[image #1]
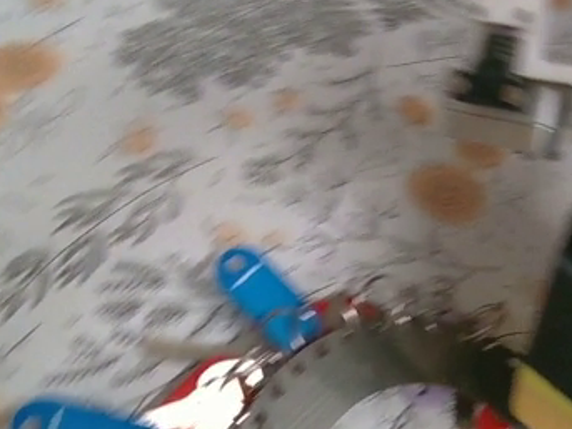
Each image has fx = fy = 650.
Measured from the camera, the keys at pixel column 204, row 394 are 22.8 centimeters away.
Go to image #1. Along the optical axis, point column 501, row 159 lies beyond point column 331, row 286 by 6.3 centimeters.
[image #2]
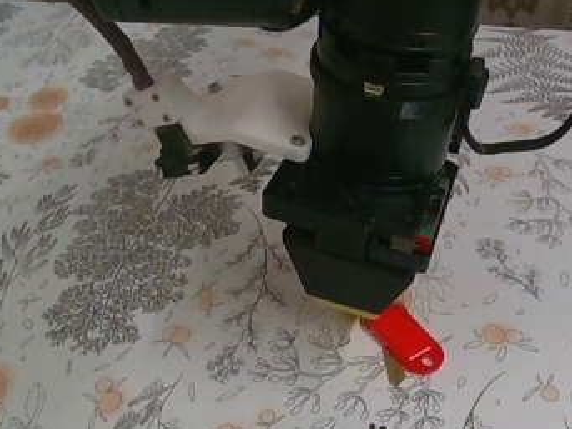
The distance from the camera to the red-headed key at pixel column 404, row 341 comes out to 31.2 centimeters.
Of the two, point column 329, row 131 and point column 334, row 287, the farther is point column 334, row 287.
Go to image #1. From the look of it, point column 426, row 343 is 25.0 centimeters from the camera.
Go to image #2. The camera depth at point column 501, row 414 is 28.1 centimeters.
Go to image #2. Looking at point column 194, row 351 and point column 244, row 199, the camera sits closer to point column 194, row 351.
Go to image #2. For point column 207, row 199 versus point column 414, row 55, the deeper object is point column 207, row 199.
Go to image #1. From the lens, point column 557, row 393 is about 18.2 centimeters away.
